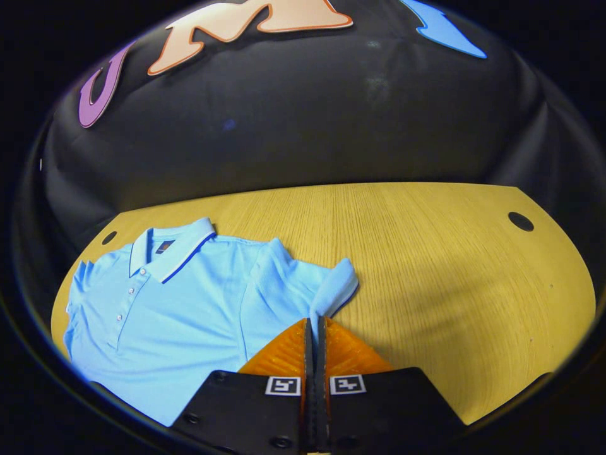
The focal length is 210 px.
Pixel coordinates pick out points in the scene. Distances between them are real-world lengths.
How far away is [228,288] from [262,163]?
0.248 metres

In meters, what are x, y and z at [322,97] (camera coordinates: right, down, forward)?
(0.026, -0.228, 0.250)

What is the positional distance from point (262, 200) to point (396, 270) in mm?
256

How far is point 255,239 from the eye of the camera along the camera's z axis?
0.251 meters

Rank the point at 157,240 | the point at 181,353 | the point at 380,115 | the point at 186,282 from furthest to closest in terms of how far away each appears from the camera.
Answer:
the point at 157,240
the point at 380,115
the point at 186,282
the point at 181,353

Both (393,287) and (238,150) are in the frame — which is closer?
(393,287)

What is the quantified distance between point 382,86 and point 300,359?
0.378m

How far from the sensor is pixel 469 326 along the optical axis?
4.23 inches

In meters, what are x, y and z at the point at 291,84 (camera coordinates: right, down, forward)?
(-0.022, -0.249, 0.234)

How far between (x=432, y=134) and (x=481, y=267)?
0.877 feet

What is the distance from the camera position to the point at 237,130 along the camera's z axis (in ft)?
0.959

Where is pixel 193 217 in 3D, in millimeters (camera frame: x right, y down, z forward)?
(-205, -22, 337)

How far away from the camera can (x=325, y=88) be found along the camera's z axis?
237mm

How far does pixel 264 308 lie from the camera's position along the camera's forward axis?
0.550ft

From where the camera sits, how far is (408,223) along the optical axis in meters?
0.235

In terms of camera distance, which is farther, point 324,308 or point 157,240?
point 157,240

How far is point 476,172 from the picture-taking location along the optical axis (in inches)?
11.98

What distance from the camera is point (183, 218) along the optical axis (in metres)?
0.338

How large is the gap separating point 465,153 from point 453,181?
77 millimetres

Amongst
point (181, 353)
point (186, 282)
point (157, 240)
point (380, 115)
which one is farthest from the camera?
point (157, 240)

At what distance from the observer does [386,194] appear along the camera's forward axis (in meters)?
0.302

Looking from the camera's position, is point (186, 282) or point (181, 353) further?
point (186, 282)

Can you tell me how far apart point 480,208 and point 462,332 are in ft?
0.827
